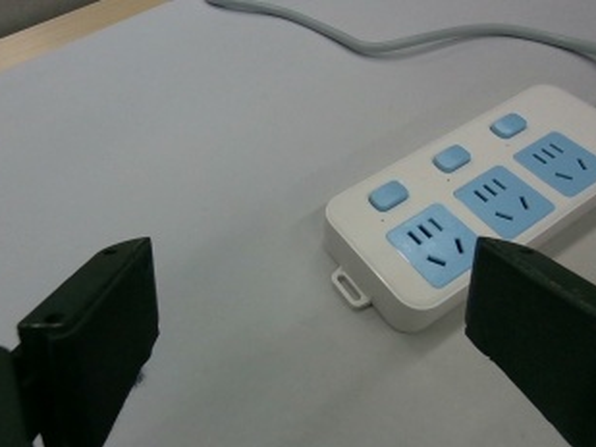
In a frame centered on the blue button at <388, 195> with image x pointing right, is the x coordinate of the socket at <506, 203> negative or positive? -> Positive
In top-left-origin pixel coordinates, is the y of the light-blue button at <510, 124> minus the y of the blue button at <388, 195> negative or positive? -> Negative
